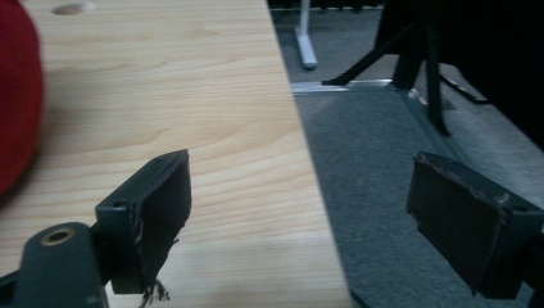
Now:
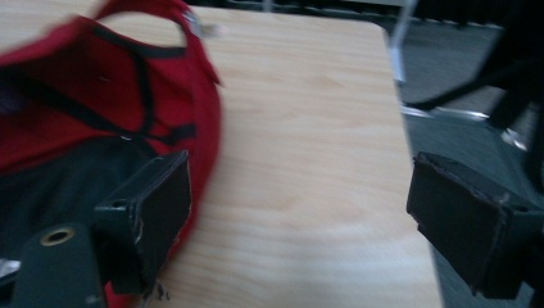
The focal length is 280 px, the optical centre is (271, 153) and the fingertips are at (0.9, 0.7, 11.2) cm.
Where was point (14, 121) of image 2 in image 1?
out of view
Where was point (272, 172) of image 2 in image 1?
[136, 113]
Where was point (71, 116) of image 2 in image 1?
out of view
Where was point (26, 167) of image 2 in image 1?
out of view
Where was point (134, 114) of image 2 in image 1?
out of view
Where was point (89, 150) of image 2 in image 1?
out of view
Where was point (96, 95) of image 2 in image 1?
out of view
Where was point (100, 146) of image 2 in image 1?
out of view
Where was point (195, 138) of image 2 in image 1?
[21, 97]
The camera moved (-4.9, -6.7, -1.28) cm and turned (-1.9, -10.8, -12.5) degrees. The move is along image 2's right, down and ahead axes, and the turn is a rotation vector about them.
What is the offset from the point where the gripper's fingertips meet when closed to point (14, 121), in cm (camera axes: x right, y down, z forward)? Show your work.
Match in image 1: out of view, so can't triangulate
Depth ≈ 21.9 cm
Right of the camera ≈ -20.3 cm
Down from the camera ≈ -2.6 cm
Offset = (right, down, depth) − fingertips = (-20.3, -2.6, 21.9) − (0.9, 0.7, 11.2) = (-21.2, -3.3, 10.7) cm
Between the fingers? no
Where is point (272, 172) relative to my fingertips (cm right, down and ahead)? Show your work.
Match in image 1: (136, 113)
Lens distortion: small
Corrected for the turn = (136, 113) rotated by (1.9, 10.8, 12.5) degrees = (207, 85)
Parallax in y = 85 − 172 = -87 px
Pixels from centre = 85 − 153 = -68 px
Depth = (focal length × move down − pixels from centre × move ahead) / parallax = (280 × (-6.7) − (-68) × (-1.28)) / (-87) = (-1876 − 87.04) / (-87) = -1963.04 / (-87) = 22.6 cm
Right of the camera = (x − centre x) × depth / focal length = (272 − 271) × 22.6 / 280 = 0.1 cm
Down from the camera = (y − centre y) × depth / focal length = (172 − 153) × 22.6 / 280 = 1.5 cm
Offset = (right, down, depth) − fingertips = (0.1, 1.5, 22.6) − (0.9, 0.7, 11.2) = (-0.8, 0.8, 11.4) cm
Between the fingers? no
